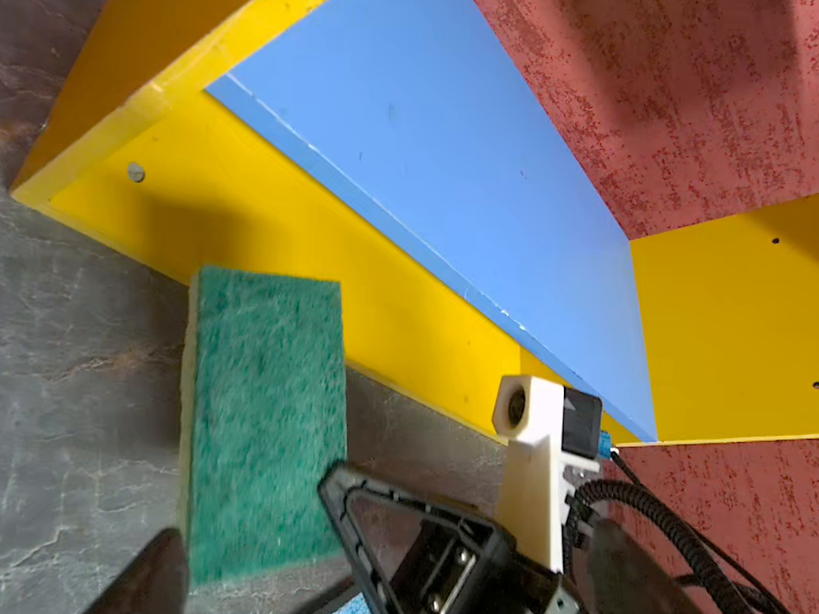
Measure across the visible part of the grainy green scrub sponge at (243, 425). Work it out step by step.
Actual span: about 7.2 cm
Opposite edges: (181, 425), (345, 427)
Span in pixels = sqrt((345 - 181)^2 + (427 - 425)^2) = 164 px
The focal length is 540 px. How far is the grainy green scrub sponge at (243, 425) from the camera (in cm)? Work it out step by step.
Distance = focal length * actual span / span in pixels = 540 * 7.2 / 164 = 23.7 cm
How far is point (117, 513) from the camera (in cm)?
24.7
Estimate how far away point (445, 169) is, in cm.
27.1
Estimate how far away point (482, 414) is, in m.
0.510
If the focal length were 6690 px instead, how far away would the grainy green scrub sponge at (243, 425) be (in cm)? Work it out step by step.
Distance = focal length * actual span / span in pixels = 6690 * 7.2 / 164 = 293.7 cm
